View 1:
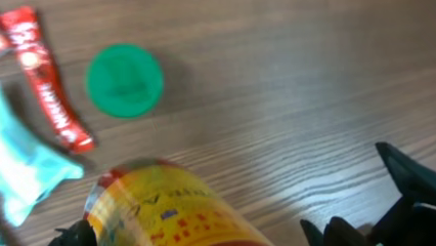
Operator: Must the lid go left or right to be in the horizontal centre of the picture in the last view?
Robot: right
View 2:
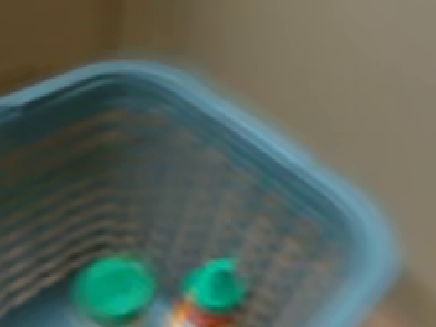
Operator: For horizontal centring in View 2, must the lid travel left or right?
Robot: right
